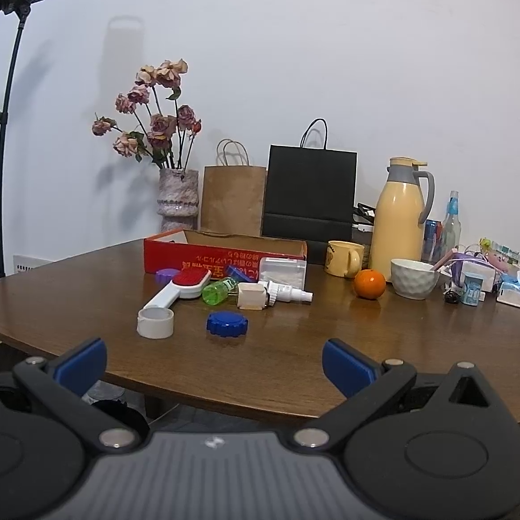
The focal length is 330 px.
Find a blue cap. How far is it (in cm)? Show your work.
Pixel: (225, 323)
Endpoints: (206, 324), (247, 324)
Size in pixels = 247 - 206 = 41 px
Real size ~ 5.2 cm
Depth = focal length * real size / size in pixels = 330 * 5.2 / 41 = 41.9 cm
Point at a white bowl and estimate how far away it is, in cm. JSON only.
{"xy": [413, 279], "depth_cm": 58.6}
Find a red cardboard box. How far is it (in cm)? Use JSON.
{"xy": [173, 249], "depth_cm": 66.0}
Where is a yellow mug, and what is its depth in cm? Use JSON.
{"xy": [344, 257], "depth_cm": 75.3}
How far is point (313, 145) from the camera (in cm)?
94.8
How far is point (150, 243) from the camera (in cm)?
66.9
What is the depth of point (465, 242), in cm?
84.6
